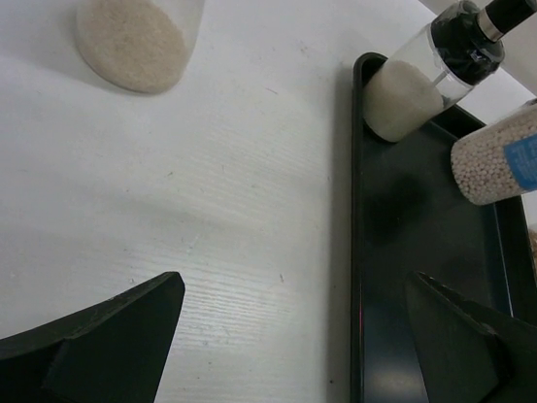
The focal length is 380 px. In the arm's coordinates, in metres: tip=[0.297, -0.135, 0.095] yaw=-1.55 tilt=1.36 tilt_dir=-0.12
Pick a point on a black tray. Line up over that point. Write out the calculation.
Black tray: at (415, 222)
Where the gripper would land: (212, 319)
Error right in the image ≈ 0.176 m
Error up in the image ≈ 0.108 m
Image right, in the arm's axes = (cos(yaw), sin(yaw)) = (cos(-1.55), sin(-1.55)) = (0.021, -1.000)
Image up, in the arm's axes = (-sin(yaw), cos(yaw)) = (1.000, 0.021)
Move = error right × image right + error up × image up = 0.176 × (0.021, -1.000) + 0.108 × (1.000, 0.021) = (0.112, -0.174) m
Goal = tip + move = (0.297, -0.135) + (0.112, -0.174) = (0.409, -0.309) m
Length of the move = √(0.112² + (-0.174)²) = 0.207 m
Lined up before moving (within 0.02 m)? 0.207 ≥ 0.02, so no
